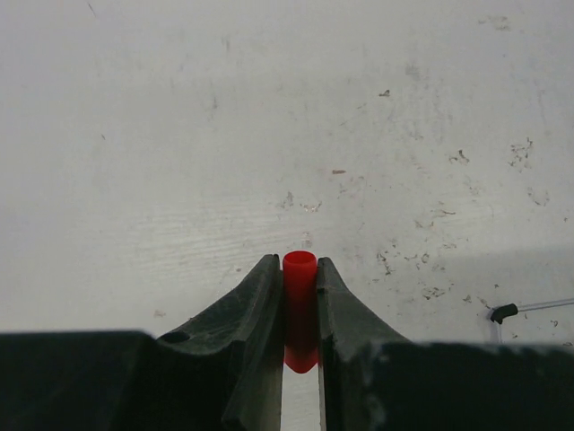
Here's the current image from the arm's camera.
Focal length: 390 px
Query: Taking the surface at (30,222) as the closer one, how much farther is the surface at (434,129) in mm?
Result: 52 millimeters
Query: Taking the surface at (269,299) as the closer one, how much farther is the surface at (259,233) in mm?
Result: 233 millimeters
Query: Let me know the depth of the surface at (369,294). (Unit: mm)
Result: 338 millimeters
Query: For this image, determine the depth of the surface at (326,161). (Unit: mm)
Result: 352 millimeters
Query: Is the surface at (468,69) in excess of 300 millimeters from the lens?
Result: Yes
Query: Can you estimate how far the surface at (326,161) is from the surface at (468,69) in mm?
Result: 181 millimeters
